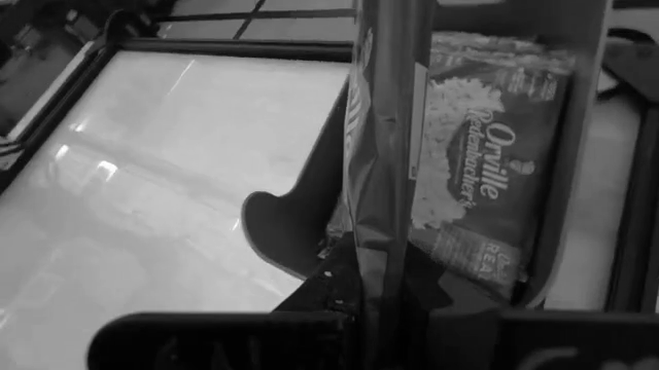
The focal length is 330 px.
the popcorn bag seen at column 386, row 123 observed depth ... 3 in
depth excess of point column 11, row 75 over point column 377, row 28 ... 95 in
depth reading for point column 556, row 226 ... 7 in
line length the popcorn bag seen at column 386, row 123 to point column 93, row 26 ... 115 in
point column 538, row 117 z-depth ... 8 in
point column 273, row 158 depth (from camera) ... 16 in
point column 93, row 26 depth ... 89 in
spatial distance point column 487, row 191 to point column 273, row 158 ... 10 in
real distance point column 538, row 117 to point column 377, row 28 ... 7 in
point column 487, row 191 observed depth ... 8 in
